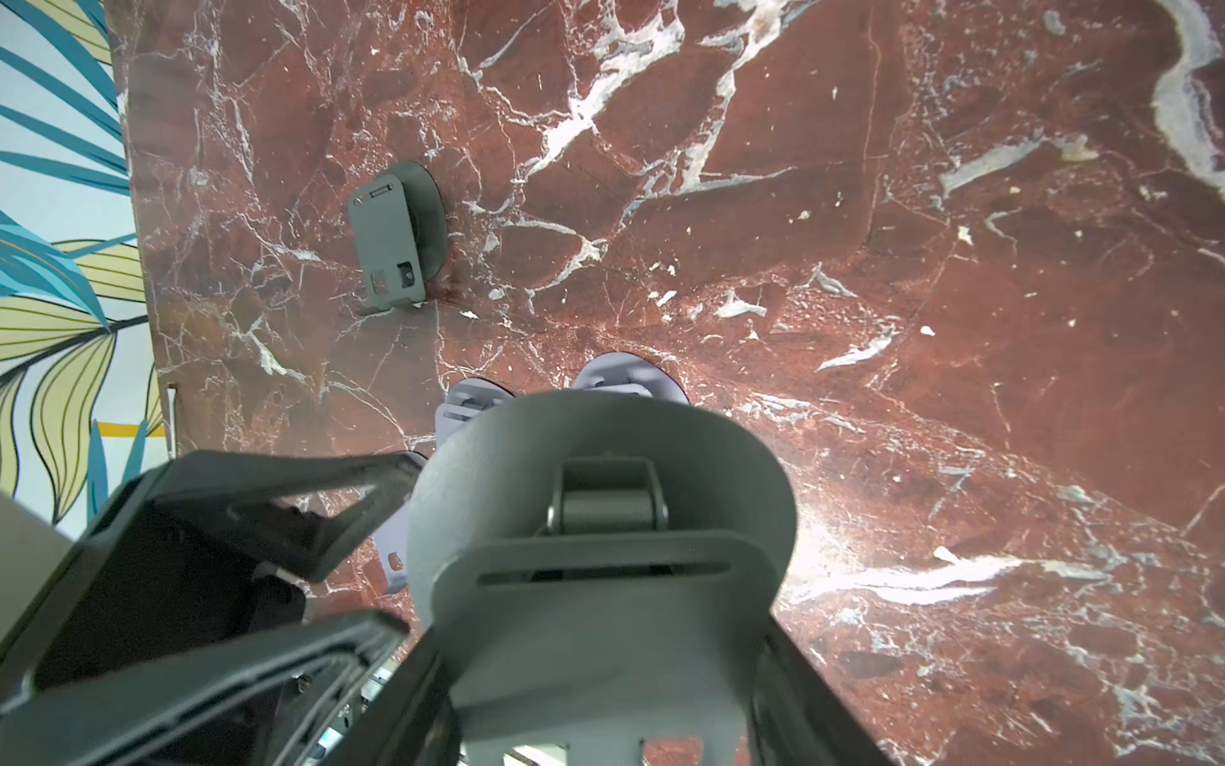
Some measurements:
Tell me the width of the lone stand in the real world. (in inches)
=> Roughly 2.7 inches.
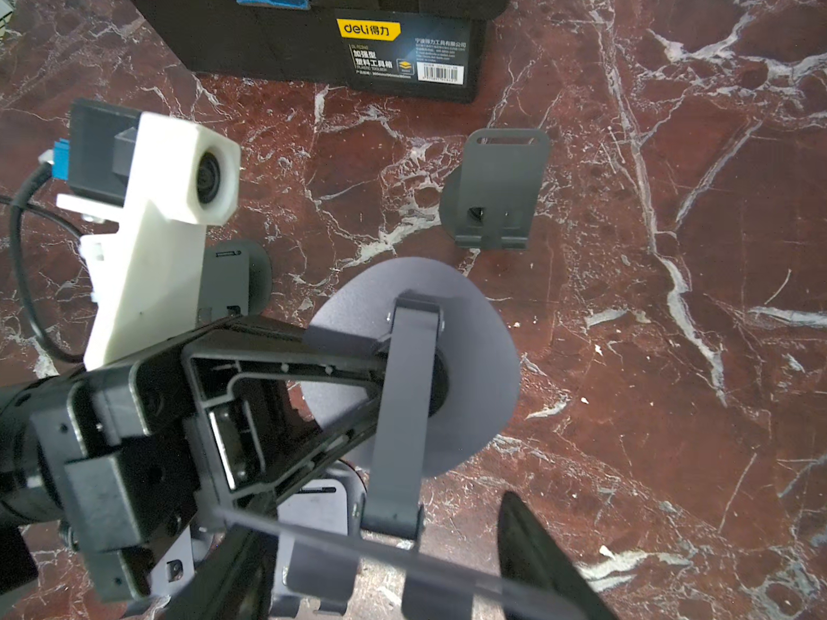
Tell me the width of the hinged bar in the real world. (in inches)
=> Roughly 0.6 inches.
